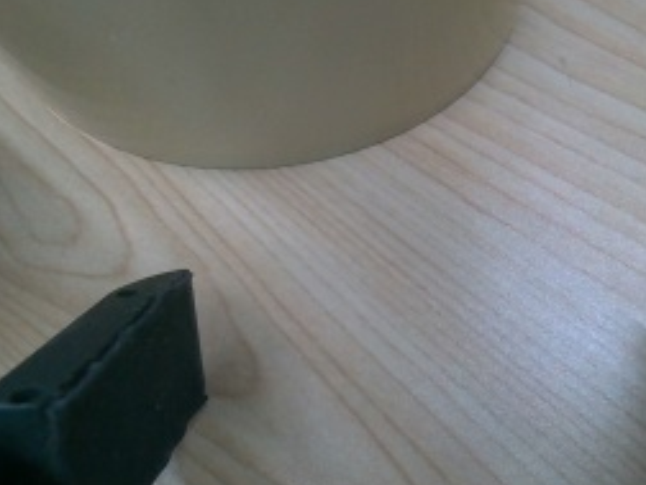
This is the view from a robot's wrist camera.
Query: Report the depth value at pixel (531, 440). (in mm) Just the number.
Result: 89
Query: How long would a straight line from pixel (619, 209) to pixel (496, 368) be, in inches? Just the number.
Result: 1.7
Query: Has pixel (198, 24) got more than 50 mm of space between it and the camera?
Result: Yes.
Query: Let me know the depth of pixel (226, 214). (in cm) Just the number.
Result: 11.9
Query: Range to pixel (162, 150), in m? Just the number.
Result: 0.122
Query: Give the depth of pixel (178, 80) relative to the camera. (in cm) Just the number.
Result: 10.1
